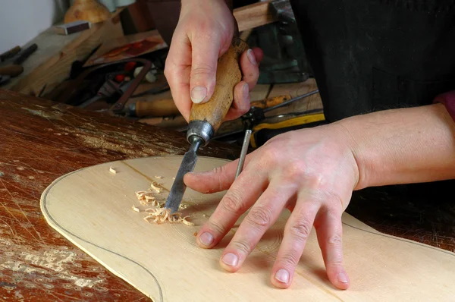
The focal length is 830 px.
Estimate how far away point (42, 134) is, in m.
0.957
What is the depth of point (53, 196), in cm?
80.9
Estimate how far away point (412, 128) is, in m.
0.744
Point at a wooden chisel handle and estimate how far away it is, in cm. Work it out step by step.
Position in the image: (221, 87)
Endpoints: (207, 121), (241, 40)
Apparent size = √((241 - 207)² + (121 - 40)²) = 88 px
Real size ≈ 9.0 cm
Distance = focal length · real size / apparent size = 830 · 9.0 / 88 = 84.9 cm
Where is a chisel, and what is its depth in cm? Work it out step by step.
Position in the image: (208, 117)
Endpoints: (171, 212), (242, 41)
Apparent size = √((242 - 171)² + (212 - 41)²) = 185 px
Real size ≈ 18.4 cm
Distance = focal length · real size / apparent size = 830 · 18.4 / 185 = 82.6 cm
